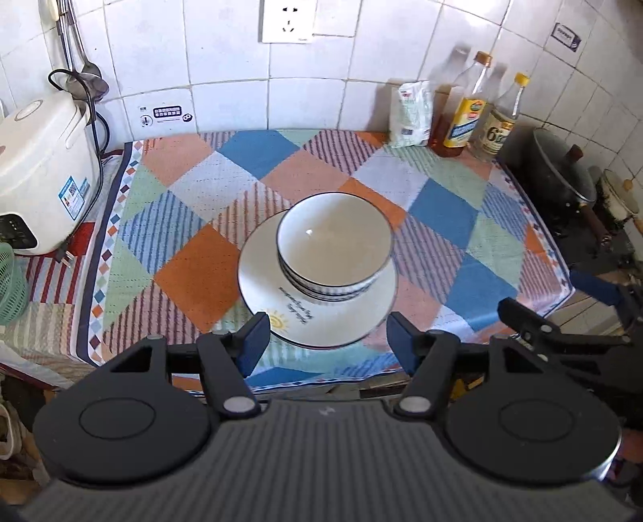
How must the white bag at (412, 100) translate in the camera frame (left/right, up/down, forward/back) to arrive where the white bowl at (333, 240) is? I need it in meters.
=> left: 0.166 m / down: 0.290 m / back: 0.221 m
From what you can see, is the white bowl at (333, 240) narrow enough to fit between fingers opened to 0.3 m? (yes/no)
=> yes
